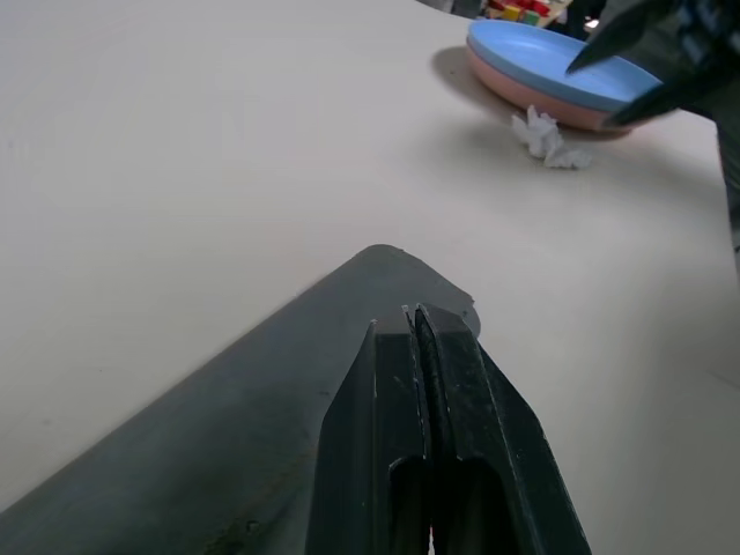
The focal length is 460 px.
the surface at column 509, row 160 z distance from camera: 0.318 m
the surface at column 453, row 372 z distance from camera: 0.068 m
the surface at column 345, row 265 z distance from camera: 0.198 m
